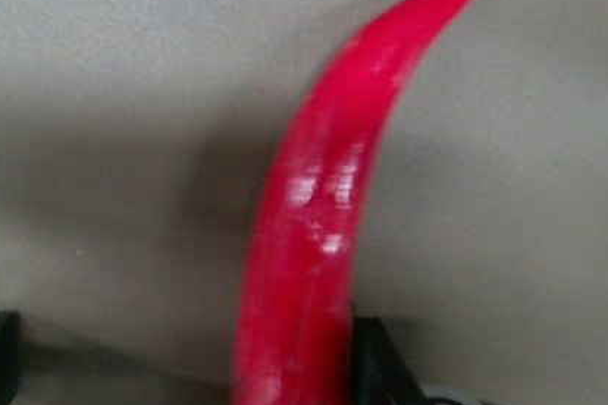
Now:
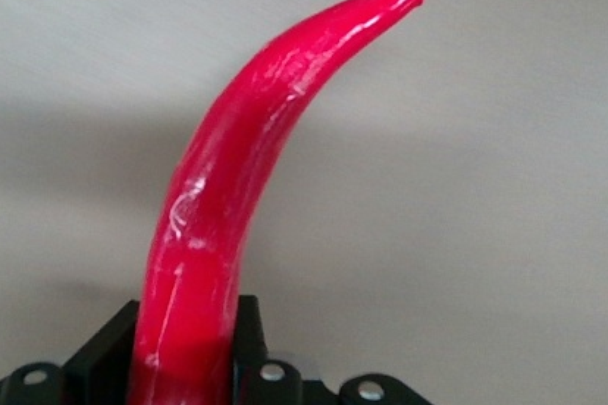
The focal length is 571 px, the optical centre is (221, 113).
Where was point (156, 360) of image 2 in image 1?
moved
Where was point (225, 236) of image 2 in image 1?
moved
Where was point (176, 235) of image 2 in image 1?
moved
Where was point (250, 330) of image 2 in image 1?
on the gripper
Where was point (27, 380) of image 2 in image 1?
on the gripper
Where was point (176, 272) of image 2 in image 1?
moved
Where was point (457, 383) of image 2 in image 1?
[110, 110]
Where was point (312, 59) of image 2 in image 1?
moved
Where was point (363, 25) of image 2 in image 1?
moved
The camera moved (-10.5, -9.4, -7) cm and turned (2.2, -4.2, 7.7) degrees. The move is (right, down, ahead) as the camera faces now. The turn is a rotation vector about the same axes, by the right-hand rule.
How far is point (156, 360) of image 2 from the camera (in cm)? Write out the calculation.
In image 1: it moved, so can't triangulate
Estimated depth: about 12.6 cm
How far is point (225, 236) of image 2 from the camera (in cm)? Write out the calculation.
In image 1: it moved, so can't triangulate
Estimated depth: about 13.1 cm
